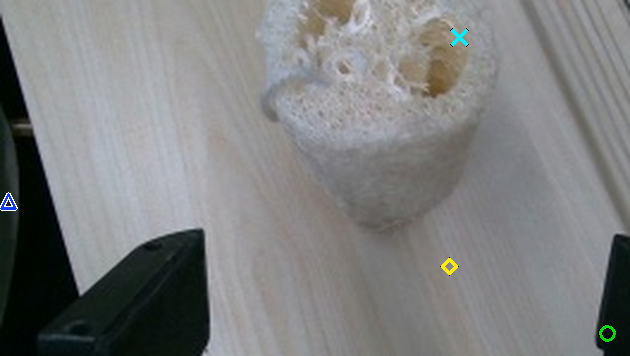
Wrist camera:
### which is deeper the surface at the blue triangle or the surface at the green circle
the surface at the blue triangle

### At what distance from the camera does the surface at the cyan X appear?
roughly 13.1cm

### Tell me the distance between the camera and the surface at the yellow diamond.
roughly 19.3cm

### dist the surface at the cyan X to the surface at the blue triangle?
roughly 28.5cm

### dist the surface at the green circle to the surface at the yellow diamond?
roughly 10.4cm

